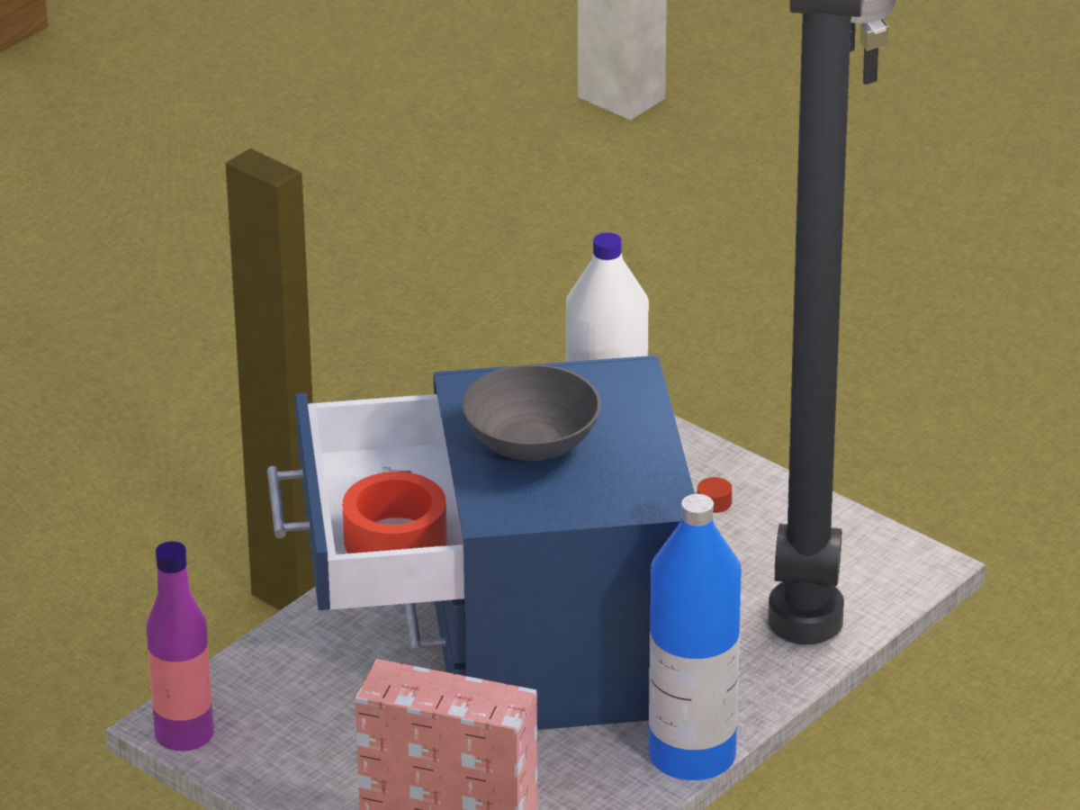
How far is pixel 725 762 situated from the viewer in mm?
3976

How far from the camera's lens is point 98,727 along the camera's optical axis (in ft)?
17.672

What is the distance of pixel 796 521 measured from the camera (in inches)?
160.28

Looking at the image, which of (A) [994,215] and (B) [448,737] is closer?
(B) [448,737]

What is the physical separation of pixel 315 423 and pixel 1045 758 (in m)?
1.601

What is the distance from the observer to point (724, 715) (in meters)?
3.937

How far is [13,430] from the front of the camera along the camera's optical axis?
19.525 ft

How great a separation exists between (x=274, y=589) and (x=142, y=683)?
24.0cm

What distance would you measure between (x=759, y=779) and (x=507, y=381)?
139.0 centimetres

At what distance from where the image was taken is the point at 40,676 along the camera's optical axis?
547.7cm

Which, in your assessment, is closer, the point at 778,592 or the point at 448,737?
the point at 448,737

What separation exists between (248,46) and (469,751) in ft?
10.905

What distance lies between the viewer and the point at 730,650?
3.896 metres

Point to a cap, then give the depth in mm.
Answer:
(716,492), 4329 mm

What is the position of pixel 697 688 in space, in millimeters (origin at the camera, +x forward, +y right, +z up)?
(3903, 154, -278)

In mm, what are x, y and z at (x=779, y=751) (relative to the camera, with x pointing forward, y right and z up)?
(5338, 321, -463)

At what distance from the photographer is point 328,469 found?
13.497ft
